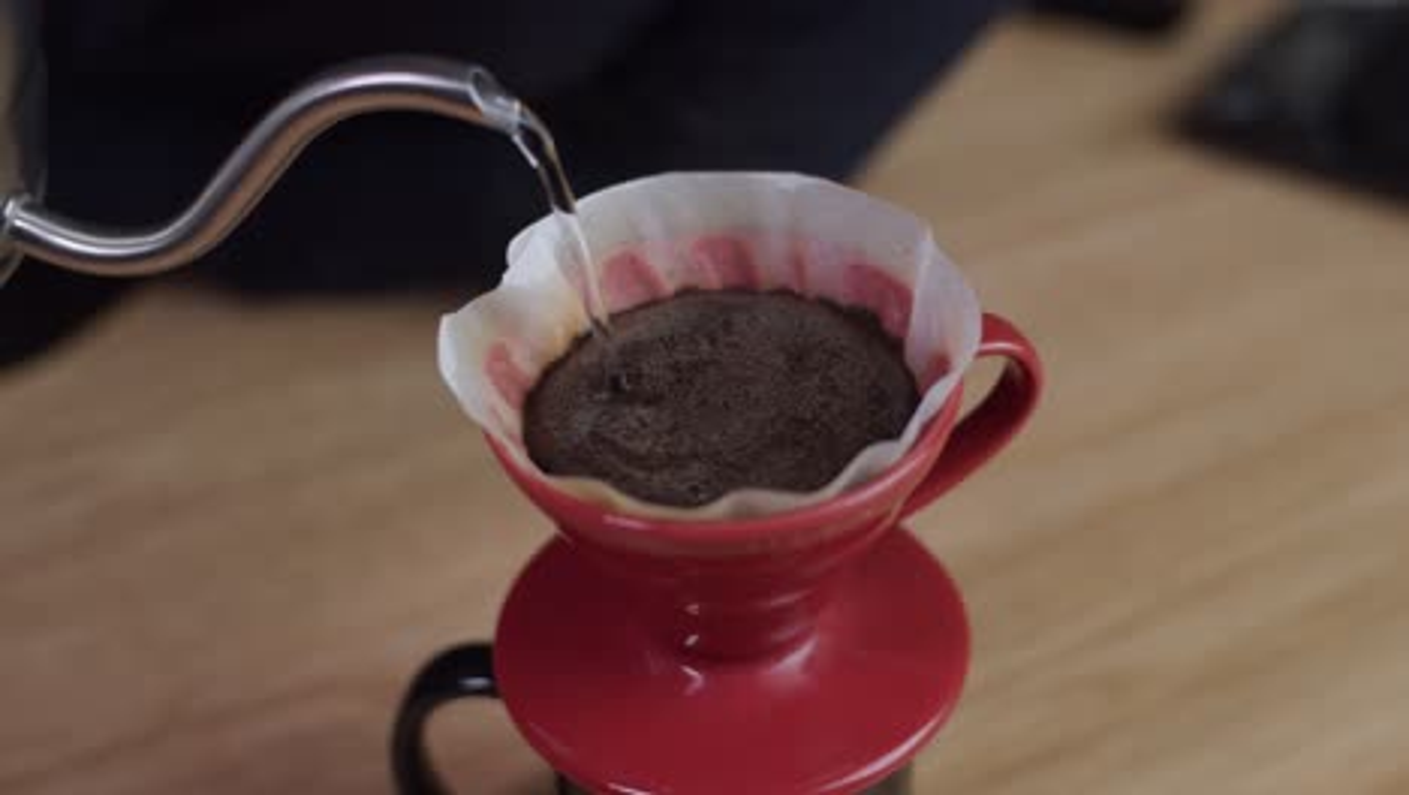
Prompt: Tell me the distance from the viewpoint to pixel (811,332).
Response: I'd say 22.0 inches.

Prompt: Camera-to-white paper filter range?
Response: The white paper filter sits about 22.6 inches away.

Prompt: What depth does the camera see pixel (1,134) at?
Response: I'd estimate 21.1 inches.

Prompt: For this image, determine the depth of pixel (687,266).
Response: 22.6 inches or so.

